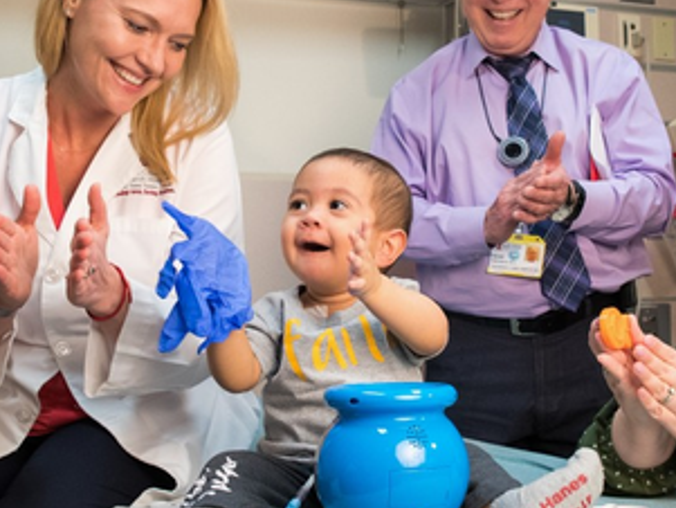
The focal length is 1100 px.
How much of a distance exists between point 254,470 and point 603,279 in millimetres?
1326

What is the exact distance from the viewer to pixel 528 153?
2544 mm

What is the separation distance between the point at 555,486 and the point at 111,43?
107 centimetres

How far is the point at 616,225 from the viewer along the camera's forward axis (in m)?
2.45

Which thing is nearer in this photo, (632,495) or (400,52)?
(632,495)

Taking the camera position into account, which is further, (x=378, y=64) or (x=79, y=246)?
(x=378, y=64)

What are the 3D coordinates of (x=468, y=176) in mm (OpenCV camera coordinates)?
(311, -186, 2619)

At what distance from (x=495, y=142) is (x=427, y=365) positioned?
0.58 metres

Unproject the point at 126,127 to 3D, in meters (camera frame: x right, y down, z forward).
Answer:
(-0.38, -0.23, 1.97)

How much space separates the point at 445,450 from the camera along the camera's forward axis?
1.25 meters

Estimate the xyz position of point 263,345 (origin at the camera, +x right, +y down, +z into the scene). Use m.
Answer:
(-0.11, 0.14, 1.64)

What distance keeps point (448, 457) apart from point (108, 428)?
0.70 m

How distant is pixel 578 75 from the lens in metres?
2.66

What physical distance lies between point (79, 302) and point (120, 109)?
1.42 feet

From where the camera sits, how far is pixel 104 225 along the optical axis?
5.24 ft

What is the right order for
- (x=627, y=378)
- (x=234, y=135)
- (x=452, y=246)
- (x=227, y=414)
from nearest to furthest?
(x=627, y=378), (x=227, y=414), (x=452, y=246), (x=234, y=135)

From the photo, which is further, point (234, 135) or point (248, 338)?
point (234, 135)

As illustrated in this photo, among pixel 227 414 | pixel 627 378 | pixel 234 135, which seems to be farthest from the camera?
pixel 234 135

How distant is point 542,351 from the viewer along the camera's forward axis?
7.87 feet

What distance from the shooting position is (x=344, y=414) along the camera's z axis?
1.28 meters

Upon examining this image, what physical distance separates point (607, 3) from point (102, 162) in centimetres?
233

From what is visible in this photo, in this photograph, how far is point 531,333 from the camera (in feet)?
7.93

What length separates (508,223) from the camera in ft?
7.46
